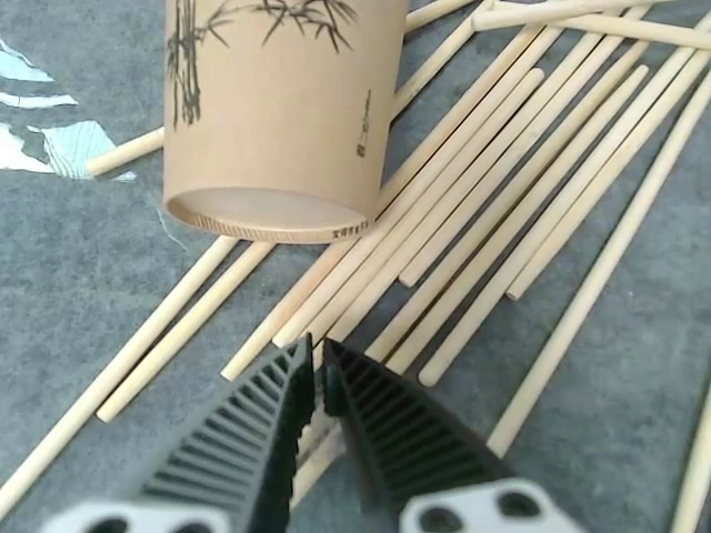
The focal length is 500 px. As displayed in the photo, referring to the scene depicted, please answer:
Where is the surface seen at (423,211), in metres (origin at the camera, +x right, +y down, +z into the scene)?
(0.024, -0.016, 0.159)

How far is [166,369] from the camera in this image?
0.486 feet

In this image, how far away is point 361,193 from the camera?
0.403 feet

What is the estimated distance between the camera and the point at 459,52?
6.77 inches

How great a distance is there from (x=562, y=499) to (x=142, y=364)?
12.6cm

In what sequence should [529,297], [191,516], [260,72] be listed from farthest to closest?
[529,297] → [260,72] → [191,516]

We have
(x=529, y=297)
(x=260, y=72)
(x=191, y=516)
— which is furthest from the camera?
(x=529, y=297)

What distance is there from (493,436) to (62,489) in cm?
12.2

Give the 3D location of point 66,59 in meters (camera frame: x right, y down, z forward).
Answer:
(-0.090, -0.065, 0.163)

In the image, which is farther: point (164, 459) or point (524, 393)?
point (524, 393)

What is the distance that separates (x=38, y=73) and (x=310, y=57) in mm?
106

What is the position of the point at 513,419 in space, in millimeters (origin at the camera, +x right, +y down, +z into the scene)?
(47, 44, 143)

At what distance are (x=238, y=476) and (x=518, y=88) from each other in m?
0.146

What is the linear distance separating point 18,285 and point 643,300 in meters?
0.188

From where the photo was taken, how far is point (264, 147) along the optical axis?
0.360ft

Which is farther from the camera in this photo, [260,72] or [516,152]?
[516,152]

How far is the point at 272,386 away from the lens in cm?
10.7

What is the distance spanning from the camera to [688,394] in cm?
15.0

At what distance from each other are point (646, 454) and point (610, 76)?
0.394 ft

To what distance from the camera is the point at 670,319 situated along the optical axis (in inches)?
6.05

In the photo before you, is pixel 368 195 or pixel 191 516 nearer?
pixel 191 516

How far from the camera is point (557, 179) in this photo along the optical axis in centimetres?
16.0

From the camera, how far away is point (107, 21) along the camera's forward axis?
0.167 metres
